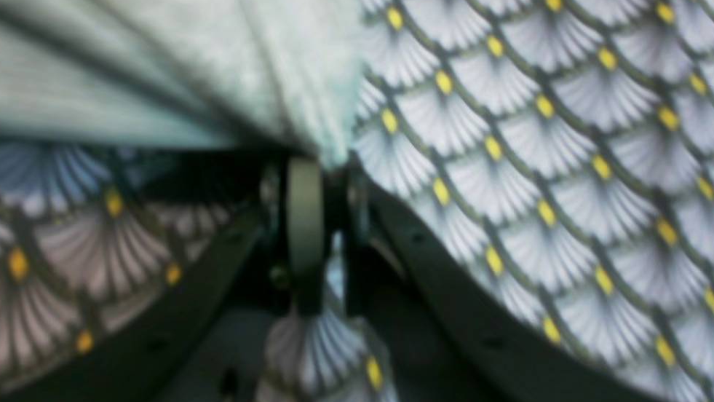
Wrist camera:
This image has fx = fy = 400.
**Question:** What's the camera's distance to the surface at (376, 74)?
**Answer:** approx. 134 mm

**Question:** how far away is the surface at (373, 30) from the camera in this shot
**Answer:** approx. 137 mm

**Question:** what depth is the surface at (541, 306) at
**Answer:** approx. 130 mm

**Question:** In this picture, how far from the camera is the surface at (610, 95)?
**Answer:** approx. 151 mm

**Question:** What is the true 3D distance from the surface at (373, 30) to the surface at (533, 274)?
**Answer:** approx. 96 mm

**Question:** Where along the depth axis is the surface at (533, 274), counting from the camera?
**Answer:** approx. 132 mm

